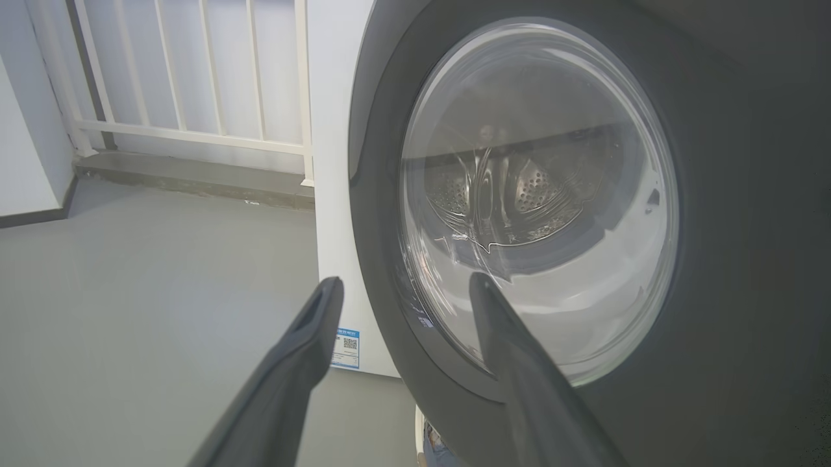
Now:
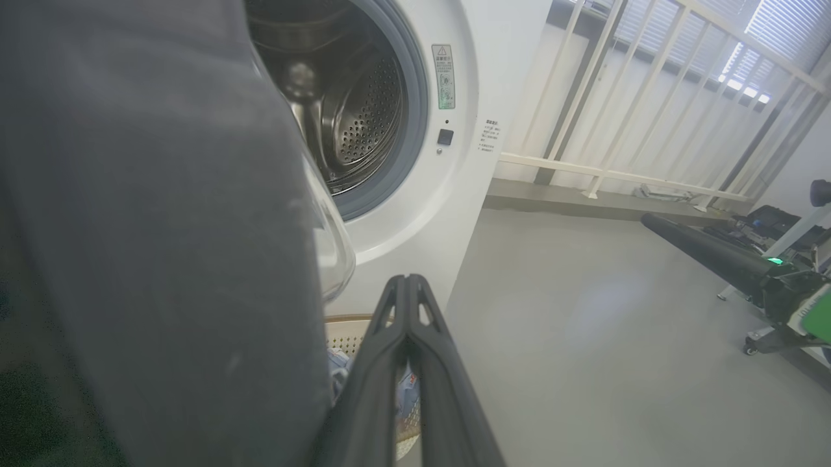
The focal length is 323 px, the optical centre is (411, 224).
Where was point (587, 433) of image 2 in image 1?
out of view
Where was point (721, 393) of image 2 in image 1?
out of view
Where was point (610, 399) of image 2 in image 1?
out of view
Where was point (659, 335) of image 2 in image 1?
out of view
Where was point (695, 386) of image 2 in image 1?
out of view
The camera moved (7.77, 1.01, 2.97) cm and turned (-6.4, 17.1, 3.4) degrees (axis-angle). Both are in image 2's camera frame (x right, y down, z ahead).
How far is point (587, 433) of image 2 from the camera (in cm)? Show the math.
In image 1: out of view, so can't triangulate
Depth by eye ≈ 60.3 cm
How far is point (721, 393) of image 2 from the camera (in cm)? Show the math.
In image 1: out of view, so can't triangulate
Depth by eye ≈ 74.0 cm
